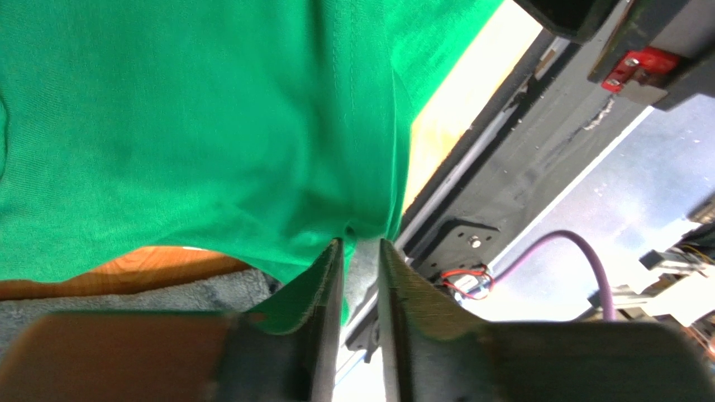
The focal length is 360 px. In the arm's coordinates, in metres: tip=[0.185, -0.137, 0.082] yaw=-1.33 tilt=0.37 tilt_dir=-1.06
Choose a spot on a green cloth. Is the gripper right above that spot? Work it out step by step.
Green cloth: at (207, 116)
Going straight down, the gripper lands at: (327, 179)
Error right in the picture ≈ -0.045 m
Error up in the picture ≈ 0.043 m
Picture right, in the arm's axes = (cos(yaw), sin(yaw)) = (cos(-1.33), sin(-1.33)) = (0.238, -0.971)
Picture up, in the arm's axes = (-sin(yaw), cos(yaw)) = (0.971, 0.238)
Move = error right × picture right + error up × picture up = -0.045 × (0.238, -0.971) + 0.043 × (0.971, 0.238) = (0.031, 0.054) m
Goal = tip + move = (0.185, -0.137) + (0.031, 0.054) = (0.216, -0.083) m
Length of the move = √(0.031² + 0.054²) = 0.062 m
Lined up (within 0.02 m)? 0.062 ≥ 0.02, so no
